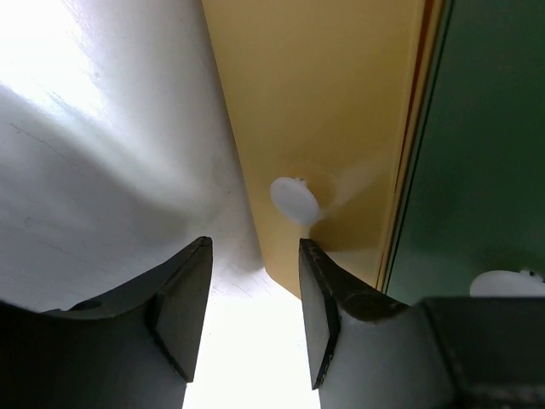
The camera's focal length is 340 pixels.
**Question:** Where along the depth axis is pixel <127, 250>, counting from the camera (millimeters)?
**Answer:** 129 millimeters, roughly.

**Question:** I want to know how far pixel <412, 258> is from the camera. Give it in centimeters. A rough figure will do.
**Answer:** Around 11 centimeters.

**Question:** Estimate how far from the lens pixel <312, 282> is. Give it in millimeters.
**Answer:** Around 103 millimeters.

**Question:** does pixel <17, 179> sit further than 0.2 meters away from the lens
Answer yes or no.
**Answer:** no

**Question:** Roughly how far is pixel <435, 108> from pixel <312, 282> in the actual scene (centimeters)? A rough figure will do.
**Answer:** My estimate is 6 centimeters.

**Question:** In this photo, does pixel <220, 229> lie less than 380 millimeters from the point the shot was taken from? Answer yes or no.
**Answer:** yes

